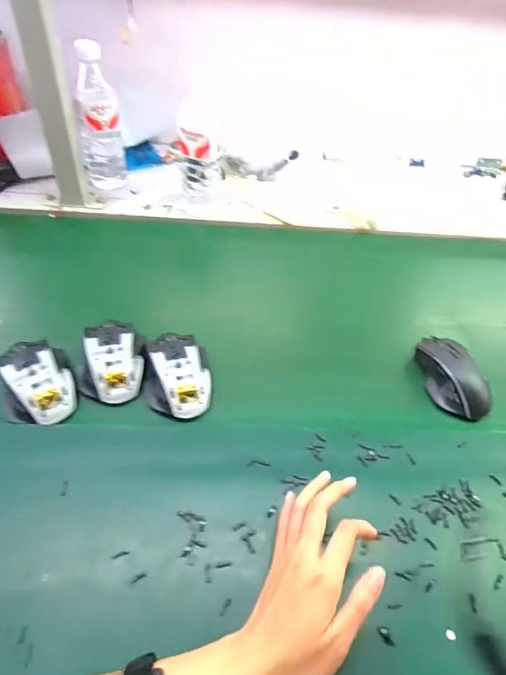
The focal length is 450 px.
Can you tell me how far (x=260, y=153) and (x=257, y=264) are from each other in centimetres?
25.0

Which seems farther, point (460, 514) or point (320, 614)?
point (460, 514)

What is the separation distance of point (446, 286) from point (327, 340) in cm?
25.9

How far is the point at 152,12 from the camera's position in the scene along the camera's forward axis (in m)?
0.723

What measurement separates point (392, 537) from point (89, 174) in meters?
0.734

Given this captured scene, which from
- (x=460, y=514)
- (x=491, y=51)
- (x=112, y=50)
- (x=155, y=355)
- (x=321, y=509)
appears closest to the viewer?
(x=321, y=509)

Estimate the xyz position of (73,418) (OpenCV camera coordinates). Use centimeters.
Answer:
(-19.3, 8.7, 49.7)

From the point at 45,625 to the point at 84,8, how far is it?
0.784m

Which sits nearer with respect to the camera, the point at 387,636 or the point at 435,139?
the point at 387,636

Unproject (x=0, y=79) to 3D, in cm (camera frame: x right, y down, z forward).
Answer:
(-41.9, -42.7, 74.1)

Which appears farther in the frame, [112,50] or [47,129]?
[112,50]

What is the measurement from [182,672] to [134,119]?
0.858m

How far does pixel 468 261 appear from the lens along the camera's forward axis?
2.798ft

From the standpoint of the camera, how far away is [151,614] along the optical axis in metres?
0.377

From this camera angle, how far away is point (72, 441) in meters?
0.478

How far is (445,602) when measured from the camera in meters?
0.386

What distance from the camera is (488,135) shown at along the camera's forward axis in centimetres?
102.2

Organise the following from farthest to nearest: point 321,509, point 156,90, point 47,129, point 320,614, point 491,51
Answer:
1. point 491,51
2. point 156,90
3. point 47,129
4. point 321,509
5. point 320,614

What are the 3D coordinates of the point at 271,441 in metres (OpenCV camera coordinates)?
(0.020, 0.111, 0.488)

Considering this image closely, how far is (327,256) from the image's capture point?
89.7 cm

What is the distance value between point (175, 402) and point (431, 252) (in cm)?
61.9

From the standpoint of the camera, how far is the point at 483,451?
0.494m

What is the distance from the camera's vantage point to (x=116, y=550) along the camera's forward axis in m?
0.402
